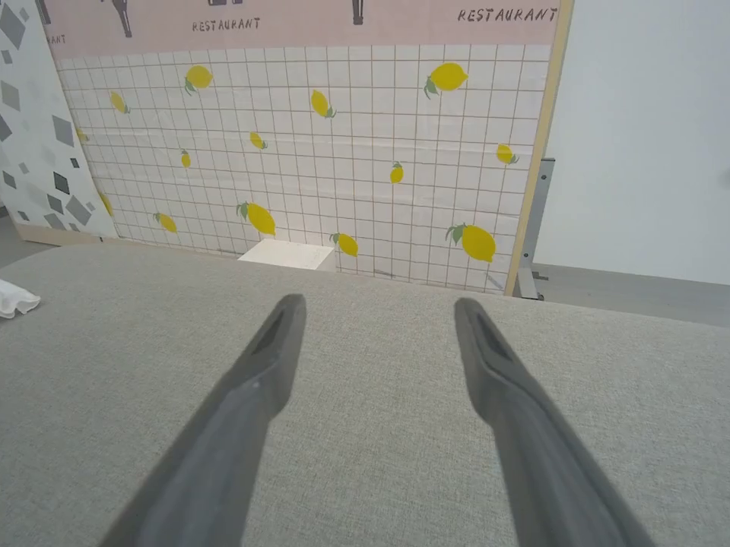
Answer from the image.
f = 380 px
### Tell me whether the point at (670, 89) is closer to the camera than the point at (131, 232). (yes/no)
Yes.

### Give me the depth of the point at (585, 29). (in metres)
The point at (585, 29) appears at a camera distance of 0.774 meters.

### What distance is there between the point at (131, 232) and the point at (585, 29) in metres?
The point at (131, 232) and the point at (585, 29) are 1.376 meters apart.

